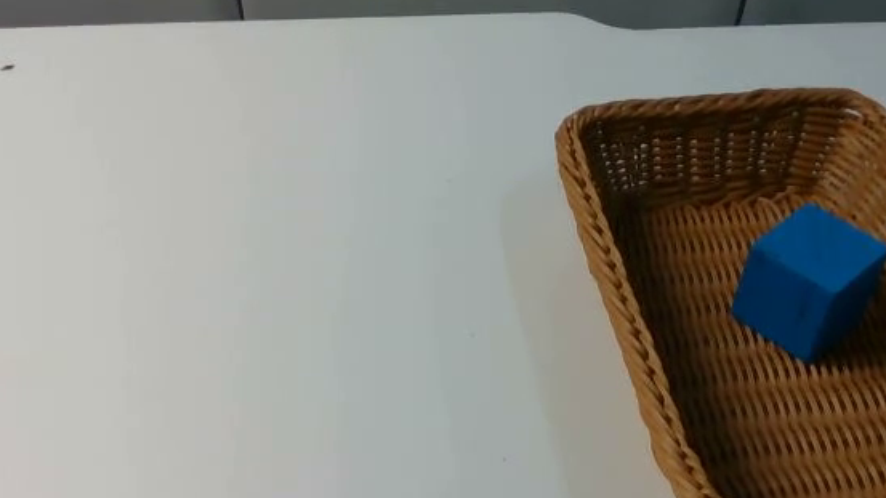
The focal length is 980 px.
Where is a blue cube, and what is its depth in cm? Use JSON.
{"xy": [809, 277], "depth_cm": 48.2}
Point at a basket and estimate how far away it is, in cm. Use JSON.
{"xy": [795, 463], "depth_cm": 47.7}
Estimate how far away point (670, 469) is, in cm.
41.4
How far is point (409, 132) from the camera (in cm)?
66.0
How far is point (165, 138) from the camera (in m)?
0.648
